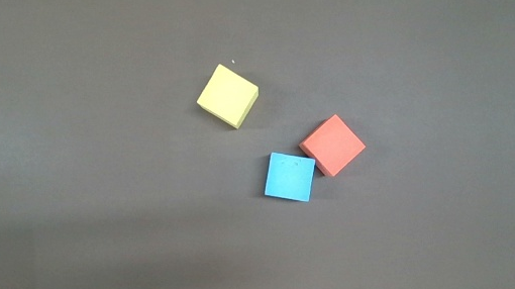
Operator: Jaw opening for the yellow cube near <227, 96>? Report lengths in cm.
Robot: 6.6 cm
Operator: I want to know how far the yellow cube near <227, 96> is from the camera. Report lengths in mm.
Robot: 523 mm
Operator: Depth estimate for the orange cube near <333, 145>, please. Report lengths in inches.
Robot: 20.7 in
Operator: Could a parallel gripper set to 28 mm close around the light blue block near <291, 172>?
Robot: no
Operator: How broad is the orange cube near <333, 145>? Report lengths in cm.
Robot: 6.2 cm
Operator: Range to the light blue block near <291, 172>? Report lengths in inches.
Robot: 20.9 in
